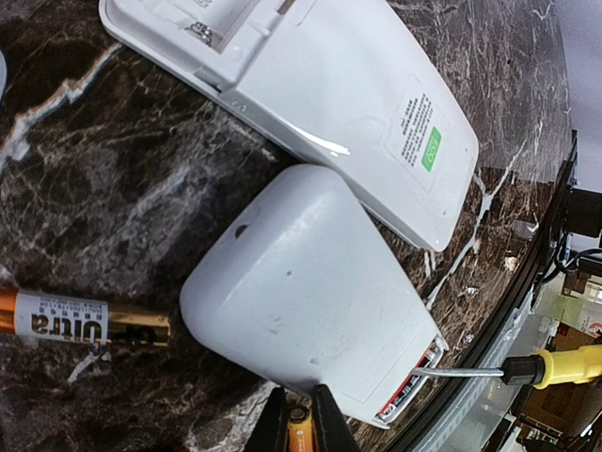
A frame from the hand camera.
What is the fingertip distance to the orange-gold battery at <299, 416>? I need it in cm.
Answer:
around 2.2 cm
Does the end effector have to travel left to line up with the yellow-handled screwdriver at <542, 369>? (yes/no)
Answer:
no
How much reach is still needed along the approach axis to get level with the yellow-handled screwdriver at <542, 369>? I need it in cm.
Answer:
around 0.7 cm
